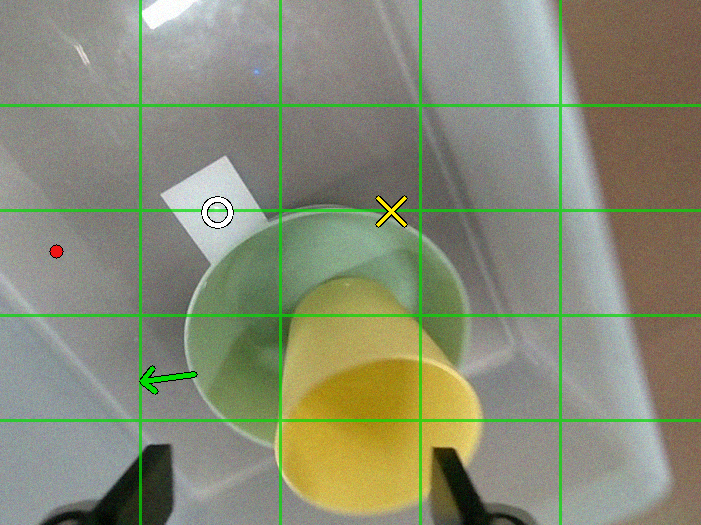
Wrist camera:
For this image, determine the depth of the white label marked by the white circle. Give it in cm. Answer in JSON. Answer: {"result_cm": 23}
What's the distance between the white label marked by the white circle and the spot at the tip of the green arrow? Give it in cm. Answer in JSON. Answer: {"result_cm": 10}
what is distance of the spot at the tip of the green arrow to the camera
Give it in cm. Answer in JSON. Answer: {"result_cm": 26}
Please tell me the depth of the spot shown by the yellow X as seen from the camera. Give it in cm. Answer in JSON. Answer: {"result_cm": 24}
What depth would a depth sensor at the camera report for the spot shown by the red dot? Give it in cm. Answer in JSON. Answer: {"result_cm": 22}
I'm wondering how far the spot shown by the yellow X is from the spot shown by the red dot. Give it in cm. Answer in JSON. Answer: {"result_cm": 16}
